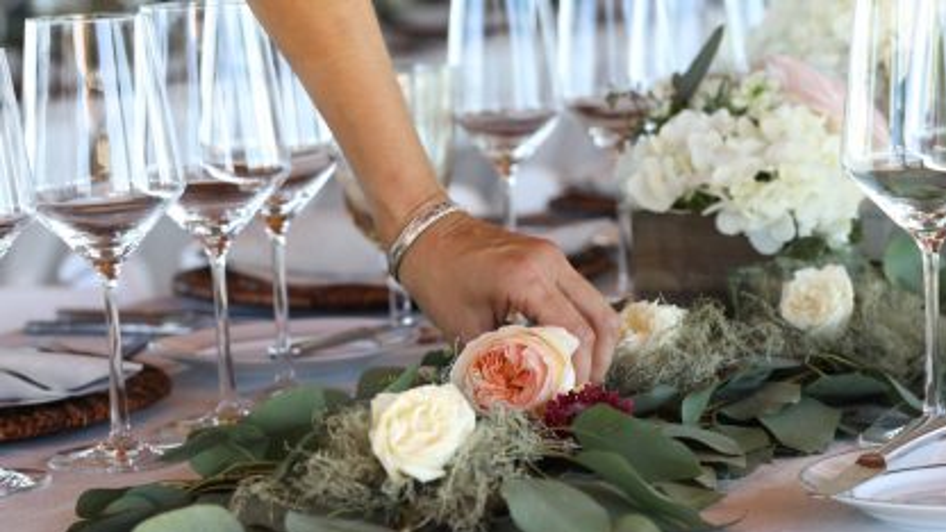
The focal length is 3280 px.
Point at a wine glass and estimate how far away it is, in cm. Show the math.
Pixel: (101, 171)
Edge pixels: (87, 17), (119, 467)
Span in pixels = sqrt((119 - 87)^2 + (467 - 17)^2) = 451 px
Real span: about 26.4 cm
Depth = focal length * real span / span in pixels = 3280 * 26.4 / 451 = 192.0 cm
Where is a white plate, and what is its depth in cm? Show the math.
Pixel: (260, 344)
Edge pixels: (151, 348), (403, 344)
Span in pixels = sqrt((403 - 151)^2 + (348 - 344)^2) = 252 px
Real span: about 17.6 cm
Depth = focal length * real span / span in pixels = 3280 * 17.6 / 252 = 229.1 cm
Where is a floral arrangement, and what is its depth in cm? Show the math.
Pixel: (747, 155)
Edge pixels: (640, 135), (858, 189)
Span in pixels = sqrt((858 - 640)^2 + (189 - 135)^2) = 225 px
Real span: about 14.9 cm
Depth = focal length * real span / span in pixels = 3280 * 14.9 / 225 = 217.2 cm
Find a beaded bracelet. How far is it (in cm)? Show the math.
Pixel: (417, 233)
Edge pixels: (387, 267), (449, 201)
Span in pixels = sqrt((449 - 387)^2 + (267 - 201)^2) = 91 px
Real span: about 5.6 cm
Depth = focal length * real span / span in pixels = 3280 * 5.6 / 91 = 201.8 cm
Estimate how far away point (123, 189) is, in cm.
192.3
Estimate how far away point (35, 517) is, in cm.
182.2
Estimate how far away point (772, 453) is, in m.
1.847
